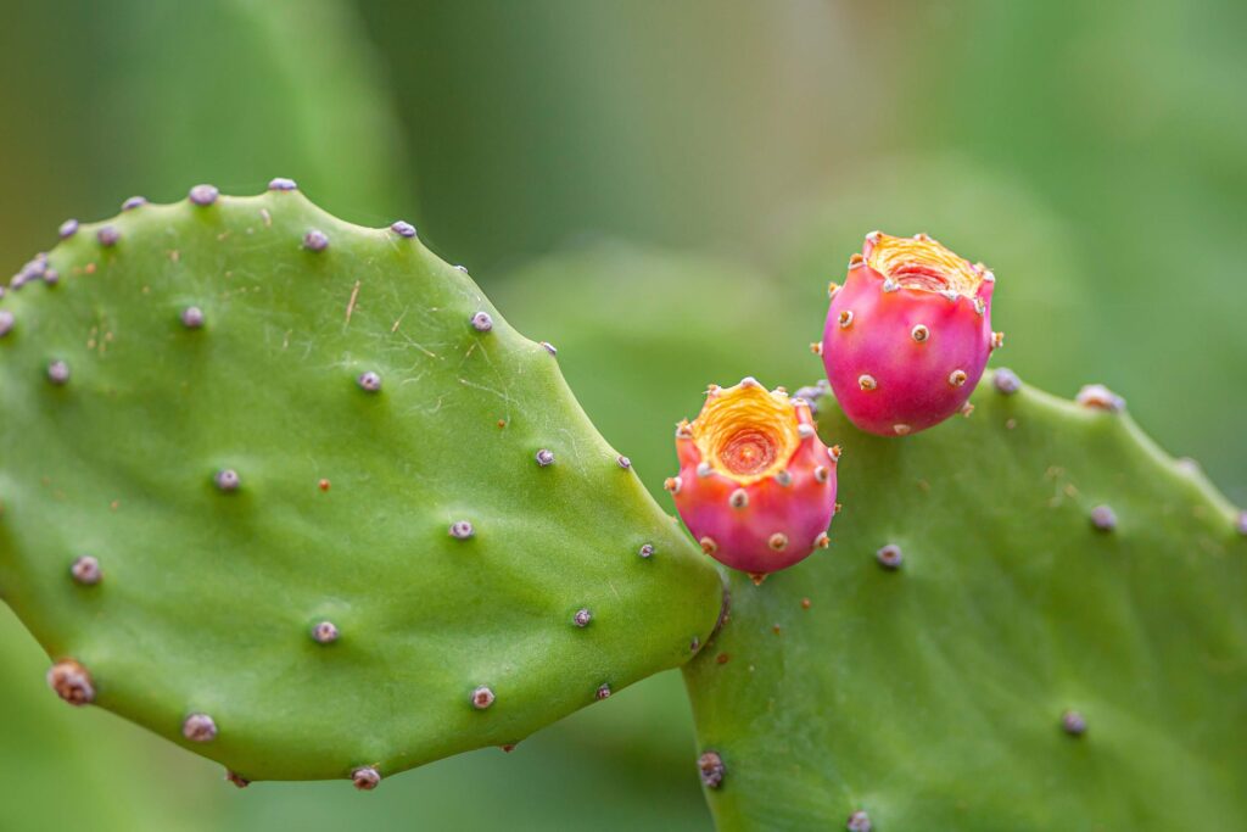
Teleop here, how wide is the pink prickly pear fruit near (907, 333) so I can set the jaws? A rough figure will do. roughly 0.03 m
Estimate the camera's range to the pink prickly pear fruit near (907, 333). A rough figure will do. roughly 0.39 m
